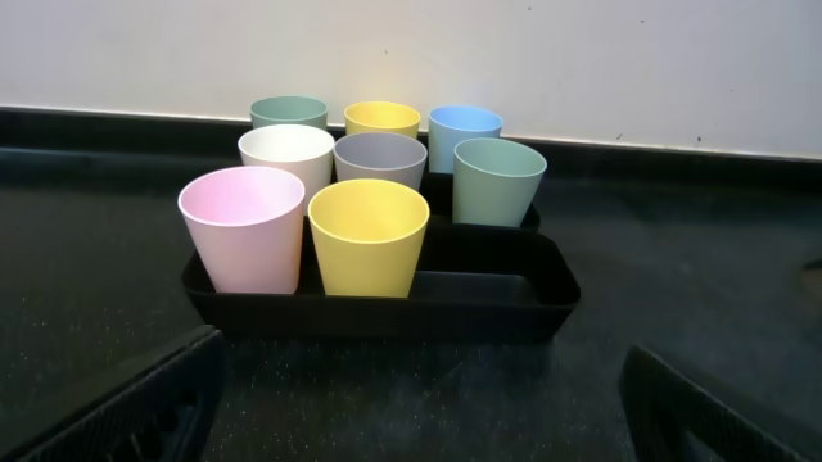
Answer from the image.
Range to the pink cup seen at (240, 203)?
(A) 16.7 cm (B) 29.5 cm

B

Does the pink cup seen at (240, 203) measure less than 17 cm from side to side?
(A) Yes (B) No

A

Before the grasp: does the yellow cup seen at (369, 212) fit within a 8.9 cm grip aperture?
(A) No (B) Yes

B

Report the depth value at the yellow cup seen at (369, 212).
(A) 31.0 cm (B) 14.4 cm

A

